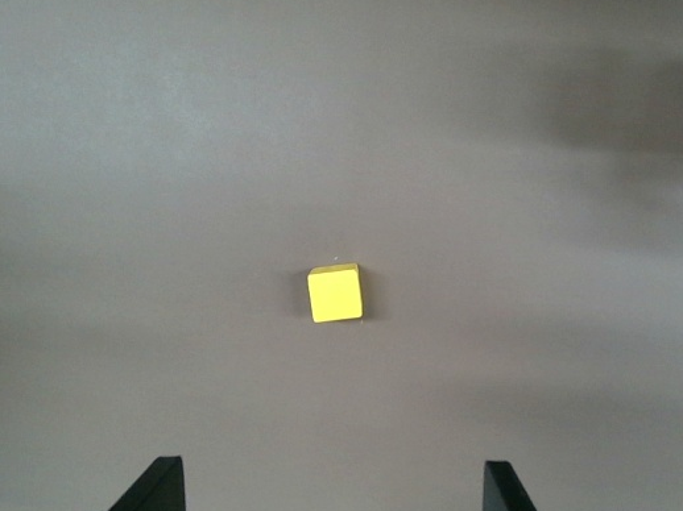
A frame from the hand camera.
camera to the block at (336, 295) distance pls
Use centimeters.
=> That's 51.0cm.
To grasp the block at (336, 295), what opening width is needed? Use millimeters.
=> About 53mm.
